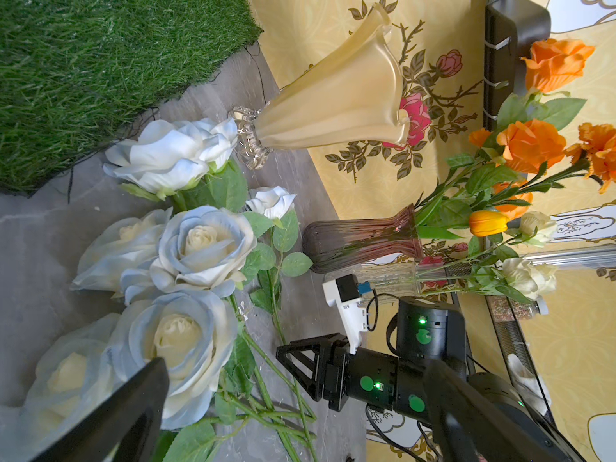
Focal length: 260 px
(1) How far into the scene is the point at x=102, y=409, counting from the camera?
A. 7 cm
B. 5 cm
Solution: A
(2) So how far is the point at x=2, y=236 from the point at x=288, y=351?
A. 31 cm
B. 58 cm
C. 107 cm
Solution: A
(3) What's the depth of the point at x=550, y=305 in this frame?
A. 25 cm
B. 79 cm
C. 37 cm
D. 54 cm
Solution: B
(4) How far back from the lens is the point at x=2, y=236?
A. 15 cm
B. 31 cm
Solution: A
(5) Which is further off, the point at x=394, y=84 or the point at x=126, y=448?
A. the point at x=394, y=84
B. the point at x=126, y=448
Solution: A
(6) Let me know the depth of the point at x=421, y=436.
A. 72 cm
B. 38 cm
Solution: A
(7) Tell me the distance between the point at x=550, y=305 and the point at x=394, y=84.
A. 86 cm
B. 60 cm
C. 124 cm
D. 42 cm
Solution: A
